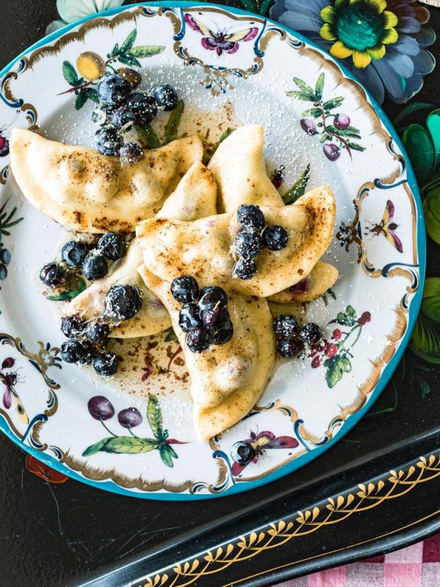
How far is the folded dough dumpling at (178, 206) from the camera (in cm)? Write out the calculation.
Edges: (202, 164), (64, 316)
Physical size ≈ 10.8 cm
Size in the image = sqrt((202 - 64)^2 + (316 - 164)^2) = 205 px
Focal length ≈ 1860 px
Depth = focal length * physical size / size in the image = 1860 * 10.8 / 205 = 98.0 cm
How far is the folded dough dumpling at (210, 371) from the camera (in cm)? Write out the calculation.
Edges: (142, 266), (204, 440)
Physical size ≈ 9.7 cm
Size in the image = sqrt((204 - 142)^2 + (440 - 266)^2) = 185 px
Depth = focal length * physical size / size in the image = 1860 * 9.7 / 185 = 97.5 cm
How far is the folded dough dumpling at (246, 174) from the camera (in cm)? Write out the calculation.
Edges: (238, 127), (260, 207)
Physical size ≈ 4.3 cm
Size in the image = sqrt((260 - 238)^2 + (207 - 127)^2) = 83 px
Depth = focal length * physical size / size in the image = 1860 * 4.3 / 83 = 96.4 cm
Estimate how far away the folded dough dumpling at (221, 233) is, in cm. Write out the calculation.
Edges: (142, 264), (335, 225)
Physical size ≈ 10.2 cm
Size in the image = sqrt((335 - 142)^2 + (264 - 225)^2) = 197 px
Depth = focal length * physical size / size in the image = 1860 * 10.2 / 197 = 96.3 cm
